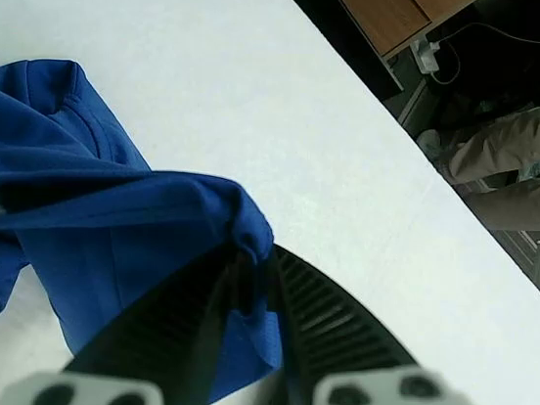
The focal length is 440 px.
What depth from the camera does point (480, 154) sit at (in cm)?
120.8

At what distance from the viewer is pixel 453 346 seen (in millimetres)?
363

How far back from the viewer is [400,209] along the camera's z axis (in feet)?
1.224

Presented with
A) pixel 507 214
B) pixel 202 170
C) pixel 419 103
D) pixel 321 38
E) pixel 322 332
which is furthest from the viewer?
pixel 419 103

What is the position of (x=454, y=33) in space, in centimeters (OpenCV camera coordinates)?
(67.8, -62.1, 160.2)

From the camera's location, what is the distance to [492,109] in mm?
1628

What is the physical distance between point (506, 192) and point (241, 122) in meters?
1.140

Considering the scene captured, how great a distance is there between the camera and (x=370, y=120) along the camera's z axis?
0.382 m

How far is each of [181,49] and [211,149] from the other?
0.242ft

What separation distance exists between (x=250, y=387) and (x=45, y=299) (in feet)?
0.410

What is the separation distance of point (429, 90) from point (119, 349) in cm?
182.5

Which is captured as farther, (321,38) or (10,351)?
(321,38)

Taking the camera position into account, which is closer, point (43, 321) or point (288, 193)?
point (43, 321)

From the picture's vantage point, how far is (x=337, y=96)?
1.213 ft

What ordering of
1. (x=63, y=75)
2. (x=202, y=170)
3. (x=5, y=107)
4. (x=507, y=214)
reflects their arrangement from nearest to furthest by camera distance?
(x=5, y=107), (x=63, y=75), (x=202, y=170), (x=507, y=214)

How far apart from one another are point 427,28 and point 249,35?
853 mm

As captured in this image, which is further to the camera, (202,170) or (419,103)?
(419,103)

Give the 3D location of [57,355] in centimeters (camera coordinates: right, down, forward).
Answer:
(-10.5, 7.6, 22.3)

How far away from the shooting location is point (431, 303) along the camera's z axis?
0.363 metres

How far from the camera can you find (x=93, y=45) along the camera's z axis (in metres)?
0.272

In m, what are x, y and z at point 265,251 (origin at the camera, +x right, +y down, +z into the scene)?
(-0.001, 0.016, 0.140)

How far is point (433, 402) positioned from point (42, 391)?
0.211 feet

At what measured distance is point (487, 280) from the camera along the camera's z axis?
407 millimetres
